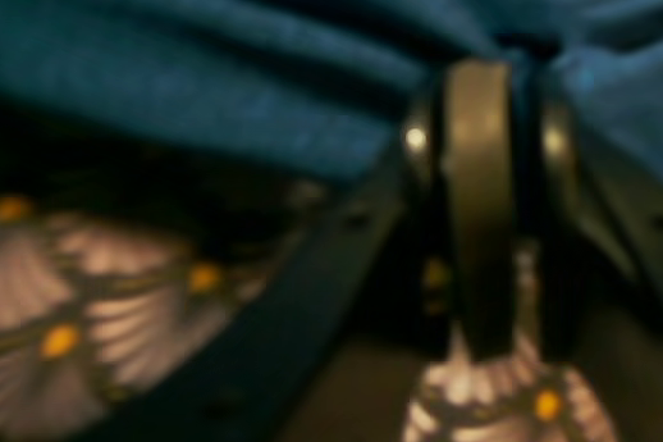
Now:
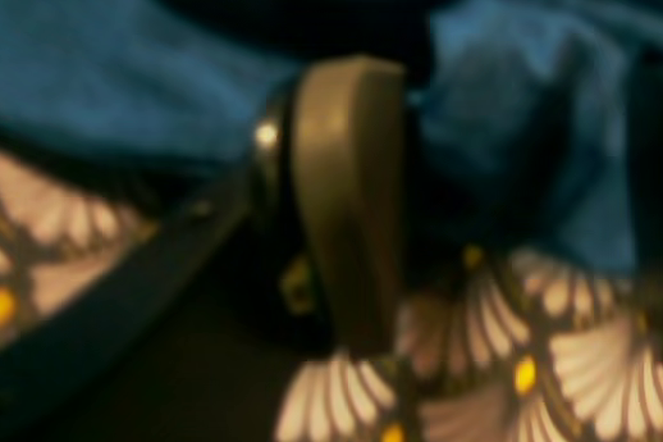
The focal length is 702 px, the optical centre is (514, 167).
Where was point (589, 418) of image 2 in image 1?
hidden
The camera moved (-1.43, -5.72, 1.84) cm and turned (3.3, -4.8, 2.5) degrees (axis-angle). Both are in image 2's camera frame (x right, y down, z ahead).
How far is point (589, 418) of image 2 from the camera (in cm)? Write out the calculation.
In image 1: hidden, so can't triangulate
Depth by eye ≈ 13.8 cm
